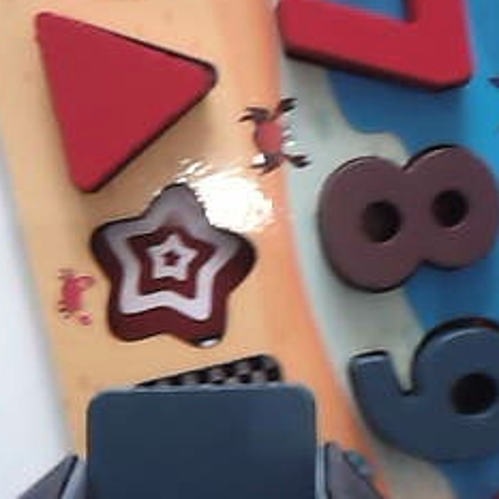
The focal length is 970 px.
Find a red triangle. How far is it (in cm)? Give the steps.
Position in the image: (121, 91)
Opposite edges: (79, 189), (129, 38)
Span in the image = sqrt((129 - 79)^2 + (189 - 38)^2) = 159 px
True span ≈ 3.1 cm
Depth = focal length * true span / span in the image = 970 * 3.1 / 159 = 18.9 cm
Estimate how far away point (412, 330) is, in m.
0.209
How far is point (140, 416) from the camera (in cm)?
13.2
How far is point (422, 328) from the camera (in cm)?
20.9
